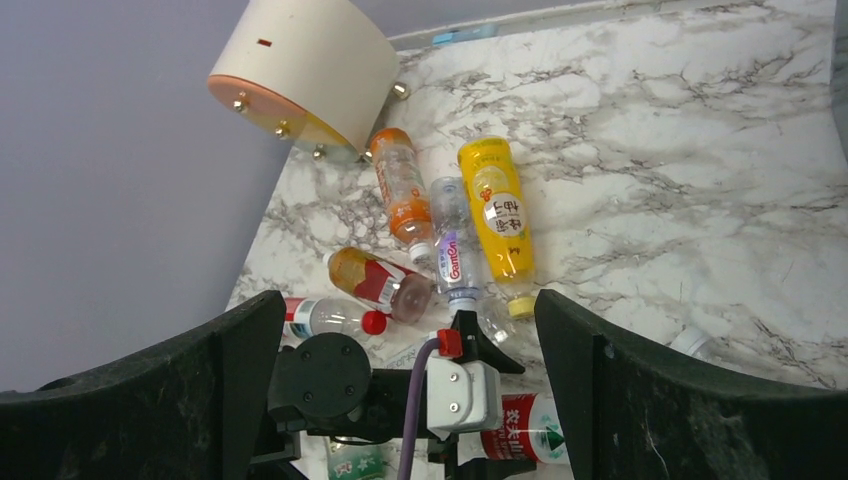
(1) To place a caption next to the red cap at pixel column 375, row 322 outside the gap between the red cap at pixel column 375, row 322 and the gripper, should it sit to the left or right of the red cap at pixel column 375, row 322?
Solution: left
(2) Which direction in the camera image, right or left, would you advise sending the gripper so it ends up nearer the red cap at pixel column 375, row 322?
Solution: left
